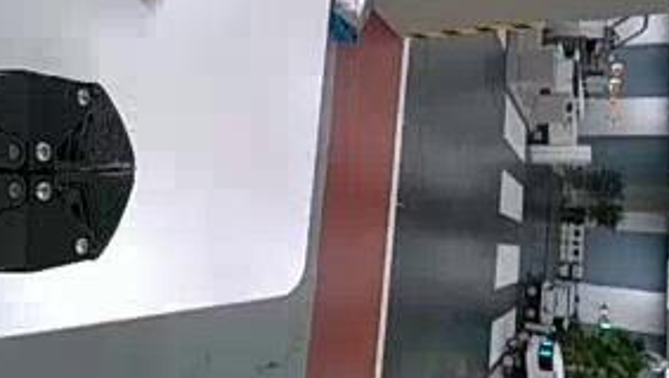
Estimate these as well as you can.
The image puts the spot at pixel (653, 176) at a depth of 12.3 meters.
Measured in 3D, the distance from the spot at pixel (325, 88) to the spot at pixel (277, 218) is 1.9 meters.
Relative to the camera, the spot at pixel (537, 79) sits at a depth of 6.5 meters.
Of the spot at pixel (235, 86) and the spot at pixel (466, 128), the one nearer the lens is the spot at pixel (235, 86).
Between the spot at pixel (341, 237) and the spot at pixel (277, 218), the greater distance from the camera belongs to the spot at pixel (341, 237).
